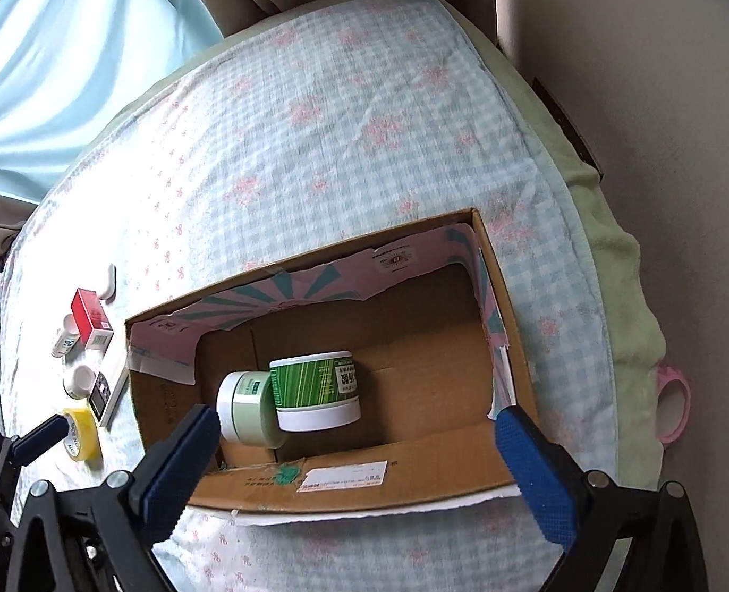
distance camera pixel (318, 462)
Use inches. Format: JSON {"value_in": 9.8}
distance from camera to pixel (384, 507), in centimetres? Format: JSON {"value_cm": 17.0}
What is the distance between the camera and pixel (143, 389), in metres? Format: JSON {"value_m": 0.247}
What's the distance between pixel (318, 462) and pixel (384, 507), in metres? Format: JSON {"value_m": 0.095}
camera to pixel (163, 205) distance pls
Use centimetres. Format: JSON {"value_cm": 39.3}
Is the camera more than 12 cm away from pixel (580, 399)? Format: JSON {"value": true}
